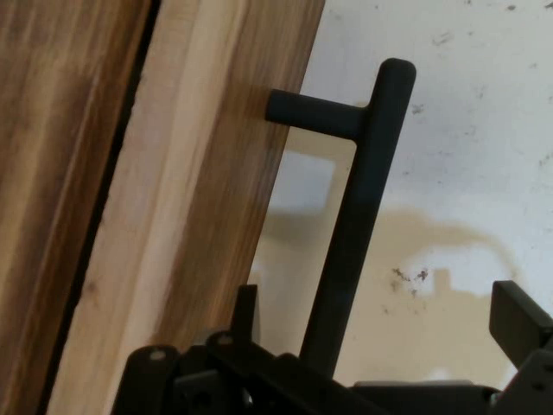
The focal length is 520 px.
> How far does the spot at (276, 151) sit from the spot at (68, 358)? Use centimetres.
13.2 centimetres
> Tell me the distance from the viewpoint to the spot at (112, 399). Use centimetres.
17.1 centimetres
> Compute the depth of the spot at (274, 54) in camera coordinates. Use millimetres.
213 millimetres
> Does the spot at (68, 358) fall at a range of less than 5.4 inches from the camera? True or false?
false
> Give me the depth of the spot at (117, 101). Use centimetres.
16.9 centimetres
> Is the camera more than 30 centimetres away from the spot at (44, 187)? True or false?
false
